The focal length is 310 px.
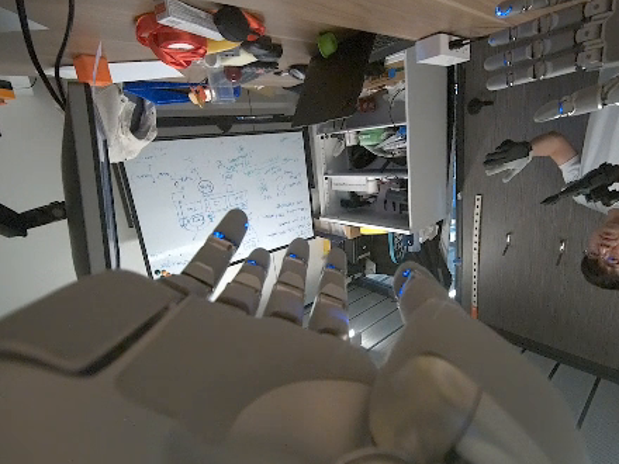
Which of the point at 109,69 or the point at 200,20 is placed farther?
the point at 109,69

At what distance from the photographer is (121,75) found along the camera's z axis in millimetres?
881

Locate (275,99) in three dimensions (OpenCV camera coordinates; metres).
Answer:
(-0.171, -0.648, 1.699)

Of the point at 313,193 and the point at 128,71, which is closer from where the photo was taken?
the point at 128,71

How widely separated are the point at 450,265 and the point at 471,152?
57.1 centimetres

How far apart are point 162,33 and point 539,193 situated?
1.422 meters

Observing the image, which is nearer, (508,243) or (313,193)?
(508,243)

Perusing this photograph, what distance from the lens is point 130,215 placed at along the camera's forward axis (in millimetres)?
1535

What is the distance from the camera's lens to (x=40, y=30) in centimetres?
58.7

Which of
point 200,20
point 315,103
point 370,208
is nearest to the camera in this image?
point 200,20

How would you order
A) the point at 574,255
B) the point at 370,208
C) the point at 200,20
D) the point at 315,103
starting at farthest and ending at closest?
the point at 370,208
the point at 574,255
the point at 315,103
the point at 200,20

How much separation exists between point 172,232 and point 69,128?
46.08 inches

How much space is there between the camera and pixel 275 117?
1703 millimetres

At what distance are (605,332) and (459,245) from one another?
0.680 meters

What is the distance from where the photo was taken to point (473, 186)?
145.2cm

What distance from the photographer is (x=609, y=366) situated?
1.157 meters

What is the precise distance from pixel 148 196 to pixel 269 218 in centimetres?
57.5

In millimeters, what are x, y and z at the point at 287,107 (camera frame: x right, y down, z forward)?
(-107, -623, 1737)

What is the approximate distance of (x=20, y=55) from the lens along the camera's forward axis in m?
0.741

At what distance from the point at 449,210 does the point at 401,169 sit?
32.3cm

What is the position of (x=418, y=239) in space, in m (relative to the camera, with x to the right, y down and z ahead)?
(0.580, 0.039, 1.586)

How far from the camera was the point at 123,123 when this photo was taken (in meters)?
1.193

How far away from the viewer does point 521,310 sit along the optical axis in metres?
1.397
